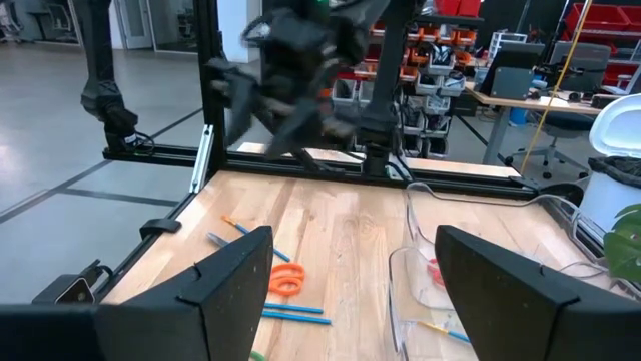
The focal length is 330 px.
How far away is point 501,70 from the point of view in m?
2.008

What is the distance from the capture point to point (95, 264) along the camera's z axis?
1.365ft

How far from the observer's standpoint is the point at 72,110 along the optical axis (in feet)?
12.204

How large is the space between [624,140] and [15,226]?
3.436m

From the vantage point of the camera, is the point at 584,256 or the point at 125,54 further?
the point at 125,54

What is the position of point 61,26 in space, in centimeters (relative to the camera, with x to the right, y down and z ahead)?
(-446.8, -266.1, 551.5)

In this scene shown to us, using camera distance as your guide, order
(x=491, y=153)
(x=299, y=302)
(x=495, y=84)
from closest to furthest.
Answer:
(x=299, y=302) → (x=495, y=84) → (x=491, y=153)

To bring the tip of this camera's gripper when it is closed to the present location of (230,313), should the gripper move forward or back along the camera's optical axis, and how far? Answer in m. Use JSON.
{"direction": "back", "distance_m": 0.038}

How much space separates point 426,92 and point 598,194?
1.137 m

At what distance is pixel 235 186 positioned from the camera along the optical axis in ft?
2.264

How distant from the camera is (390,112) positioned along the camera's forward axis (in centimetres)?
66.2

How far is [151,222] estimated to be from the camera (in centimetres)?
54.7

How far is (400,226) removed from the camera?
59.3 cm

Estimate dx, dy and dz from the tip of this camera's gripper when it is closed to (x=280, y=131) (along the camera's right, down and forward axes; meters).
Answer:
(-0.052, -0.069, 0.219)

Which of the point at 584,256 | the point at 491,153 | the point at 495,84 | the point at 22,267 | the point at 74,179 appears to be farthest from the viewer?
the point at 491,153

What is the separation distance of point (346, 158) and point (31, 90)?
536.4 cm

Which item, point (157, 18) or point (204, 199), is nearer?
point (204, 199)

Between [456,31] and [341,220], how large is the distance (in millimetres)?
1895

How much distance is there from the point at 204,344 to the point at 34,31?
7833 millimetres

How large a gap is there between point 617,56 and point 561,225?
470.2cm

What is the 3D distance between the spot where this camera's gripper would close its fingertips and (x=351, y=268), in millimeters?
395

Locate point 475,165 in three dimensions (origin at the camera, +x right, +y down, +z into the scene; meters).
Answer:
(0.401, -0.042, 0.847)

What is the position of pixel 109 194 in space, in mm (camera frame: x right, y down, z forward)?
(-1444, 83, 2190)

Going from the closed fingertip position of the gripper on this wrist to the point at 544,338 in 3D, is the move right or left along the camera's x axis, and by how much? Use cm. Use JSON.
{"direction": "right", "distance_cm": 3.2}

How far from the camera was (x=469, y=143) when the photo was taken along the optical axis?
331.7cm

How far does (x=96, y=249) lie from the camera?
1701 mm

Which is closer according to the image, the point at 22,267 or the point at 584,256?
the point at 584,256
